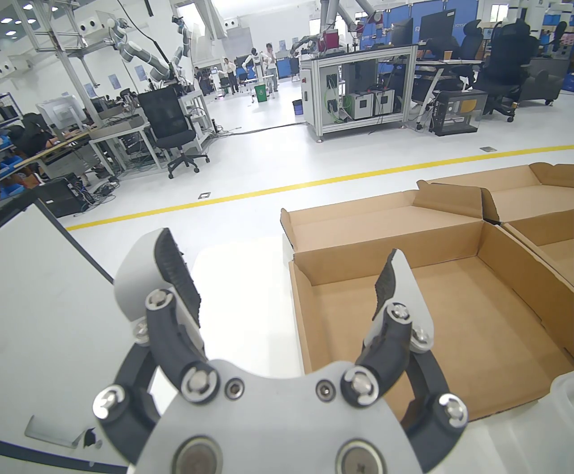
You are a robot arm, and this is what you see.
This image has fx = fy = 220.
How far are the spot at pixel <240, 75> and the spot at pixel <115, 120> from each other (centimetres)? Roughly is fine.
Roughly 412 centimetres.
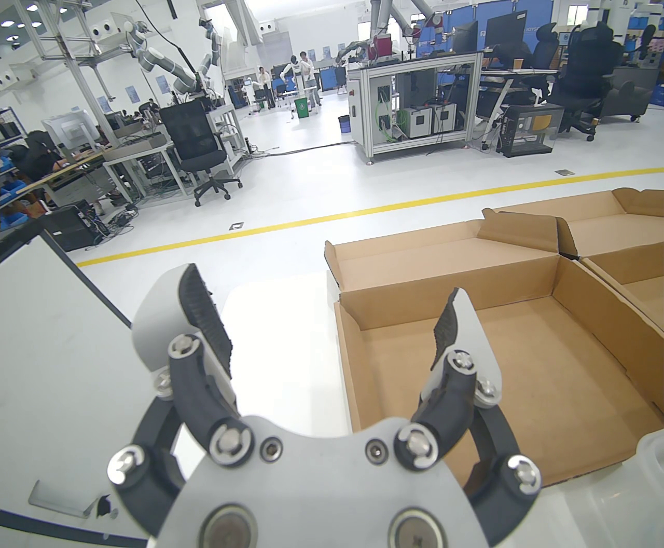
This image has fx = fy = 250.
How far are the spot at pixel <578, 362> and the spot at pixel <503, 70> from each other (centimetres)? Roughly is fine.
Roughly 341 centimetres.
